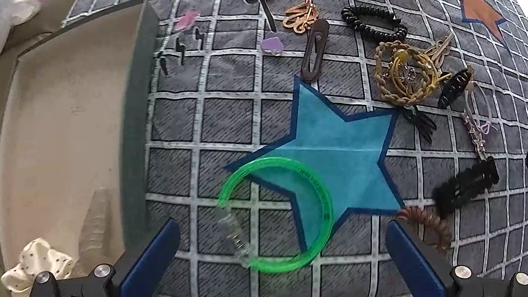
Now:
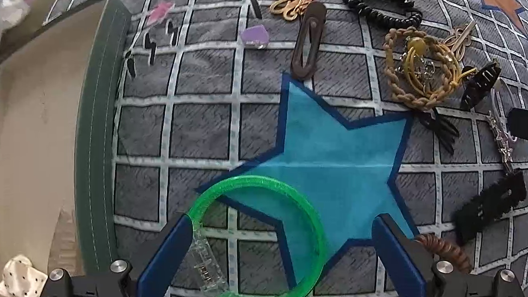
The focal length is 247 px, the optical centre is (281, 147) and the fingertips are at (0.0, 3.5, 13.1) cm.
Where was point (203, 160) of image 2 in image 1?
[230, 144]
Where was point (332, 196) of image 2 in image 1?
[335, 172]
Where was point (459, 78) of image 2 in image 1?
[437, 82]
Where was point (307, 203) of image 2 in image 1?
[316, 179]
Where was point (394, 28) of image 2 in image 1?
[383, 41]
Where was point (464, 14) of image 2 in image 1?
[445, 27]
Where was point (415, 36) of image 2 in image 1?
[400, 48]
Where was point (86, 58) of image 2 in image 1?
[123, 56]
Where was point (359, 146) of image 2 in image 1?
[354, 134]
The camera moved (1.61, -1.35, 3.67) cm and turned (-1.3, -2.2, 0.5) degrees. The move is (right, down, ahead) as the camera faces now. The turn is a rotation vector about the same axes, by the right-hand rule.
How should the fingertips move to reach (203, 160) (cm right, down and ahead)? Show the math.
Same point in image 1: (230, 144)
Lens distortion: small
With the camera's turn undone = (230, 144) rotated by (1.3, 2.2, -0.5) degrees = (240, 139)
Shift in x = 240 - 203 = 37 px
Pixels from centre = 240 - 281 = -41 px
Depth = (focal length · move right - pixels from centre · move ahead) / shift = (247 · 1.61 - (-41) · 3.67) / 37 = (397.67 - (-150.47)) / 37 = 548.14 / 37 = 14.8 cm
Right of the camera ≈ -4.9 cm
Down from the camera ≈ 0.8 cm
Offset = (right, down, depth) - fingertips = (-4.9, 0.8, 14.8) - (0.0, 3.5, 13.1) = (-4.9, -2.7, 1.7) cm
Would the fingertips close on that exact spot? no
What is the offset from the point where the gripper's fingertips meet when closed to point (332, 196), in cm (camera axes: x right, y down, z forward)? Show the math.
Same point in image 1: (335, 172)
Lens distortion: small
With the camera's turn undone = (335, 172) rotated by (1.3, 2.2, -0.5) degrees = (345, 166)
Shift in y = 166 - 196 = -30 px
Pixels from centre = 166 - 147 = 19 px
Depth = (focal length · move down - pixels from centre · move ahead) / shift = (247 · (-1.35) - 19 · 3.67) / (-30) = (-333.45 - 69.73) / (-30) = -403.18 / (-30) = 13.4 cm
Right of the camera = (x - centre x) · depth / focal length = (332 - 281) · 13.4 / 247 = 2.8 cm
Down from the camera = (y - centre y) · depth / focal length = (196 - 147) · 13.4 / 247 = 2.7 cm
Offset = (right, down, depth) - fingertips = (2.8, 2.7, 13.4) - (0.0, 3.5, 13.1) = (2.8, -0.8, 0.3) cm
Would the fingertips close on that exact spot? maybe
